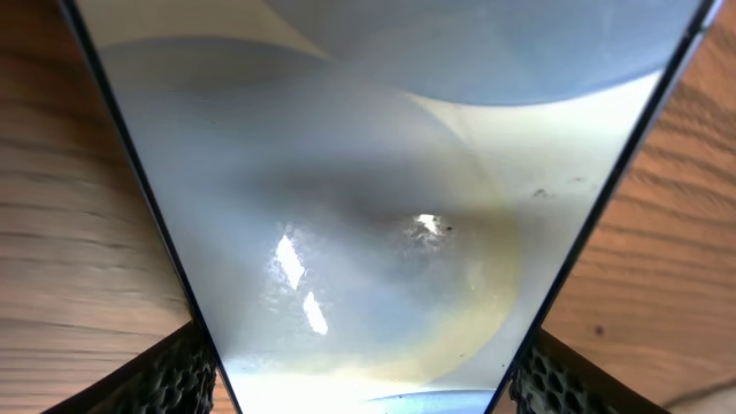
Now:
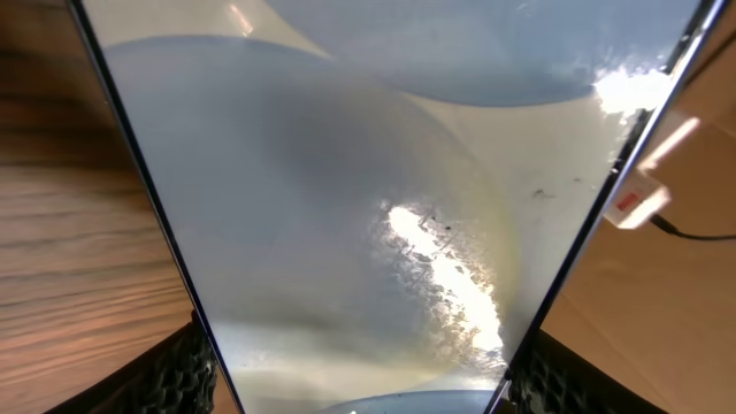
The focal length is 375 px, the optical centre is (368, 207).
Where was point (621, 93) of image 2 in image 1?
moved
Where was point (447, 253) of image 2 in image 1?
moved
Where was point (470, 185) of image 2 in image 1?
moved
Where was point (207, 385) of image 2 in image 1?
on the gripper
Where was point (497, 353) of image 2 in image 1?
moved
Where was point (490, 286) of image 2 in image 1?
moved
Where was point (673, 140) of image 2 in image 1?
out of view
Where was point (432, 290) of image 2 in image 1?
moved
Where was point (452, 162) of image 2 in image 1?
moved
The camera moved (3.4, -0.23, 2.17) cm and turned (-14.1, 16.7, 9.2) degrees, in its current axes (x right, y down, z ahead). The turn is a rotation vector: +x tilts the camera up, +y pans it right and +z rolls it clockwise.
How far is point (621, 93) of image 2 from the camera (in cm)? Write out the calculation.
Match in image 1: it moved, so can't triangulate
Estimated depth ≈ 4.9 cm
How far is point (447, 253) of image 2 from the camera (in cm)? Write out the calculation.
Match in image 1: it moved, so can't triangulate
Estimated depth ≈ 6.8 cm
